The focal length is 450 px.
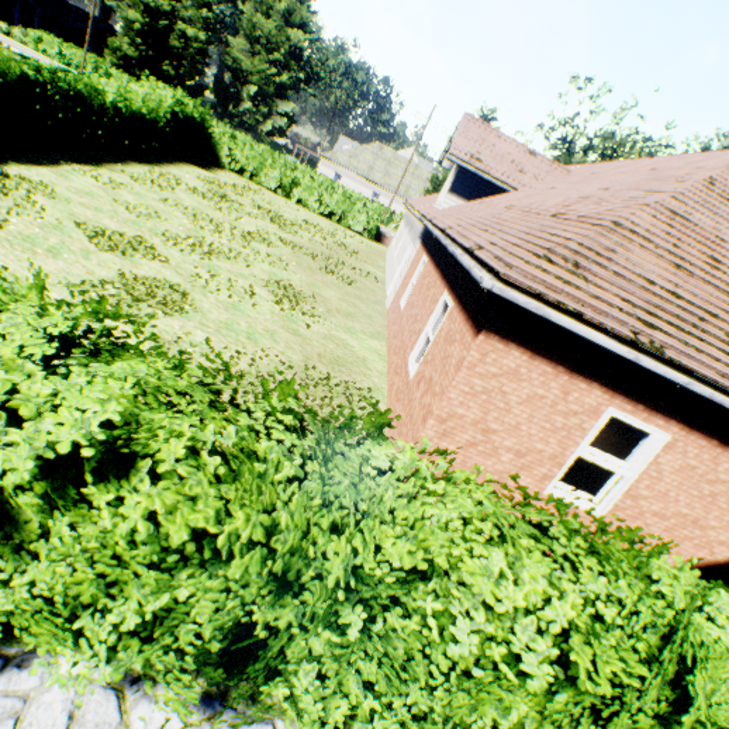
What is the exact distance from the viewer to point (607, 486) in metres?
10.7

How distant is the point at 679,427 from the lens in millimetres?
6088

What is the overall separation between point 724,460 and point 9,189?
1488 cm

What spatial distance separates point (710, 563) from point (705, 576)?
269 mm

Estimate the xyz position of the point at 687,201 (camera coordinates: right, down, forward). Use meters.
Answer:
(5.20, -2.61, 7.22)

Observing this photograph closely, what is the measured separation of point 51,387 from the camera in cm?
227

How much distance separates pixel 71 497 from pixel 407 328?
8846 millimetres

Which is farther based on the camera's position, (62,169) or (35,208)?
(62,169)

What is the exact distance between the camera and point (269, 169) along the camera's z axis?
31011 millimetres

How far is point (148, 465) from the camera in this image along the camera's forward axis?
238cm

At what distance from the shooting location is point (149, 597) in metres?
2.61

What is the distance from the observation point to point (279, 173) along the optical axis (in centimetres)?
3102

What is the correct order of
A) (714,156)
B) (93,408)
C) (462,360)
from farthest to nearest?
(714,156) > (462,360) > (93,408)

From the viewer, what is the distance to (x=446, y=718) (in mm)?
3140

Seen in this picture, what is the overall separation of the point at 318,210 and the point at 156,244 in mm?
22022

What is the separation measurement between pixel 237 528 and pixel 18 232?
9.63 meters

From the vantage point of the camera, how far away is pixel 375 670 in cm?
278

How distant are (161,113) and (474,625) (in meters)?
27.4

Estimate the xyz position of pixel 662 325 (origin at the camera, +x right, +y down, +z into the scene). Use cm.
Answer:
(381, -49, 570)

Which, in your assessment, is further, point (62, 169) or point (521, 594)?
point (62, 169)

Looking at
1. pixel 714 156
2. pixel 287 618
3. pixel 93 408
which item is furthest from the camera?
pixel 714 156

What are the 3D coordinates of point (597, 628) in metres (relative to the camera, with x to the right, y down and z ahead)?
(1.45, 1.65, 2.73)

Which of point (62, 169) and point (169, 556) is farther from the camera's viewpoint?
point (62, 169)
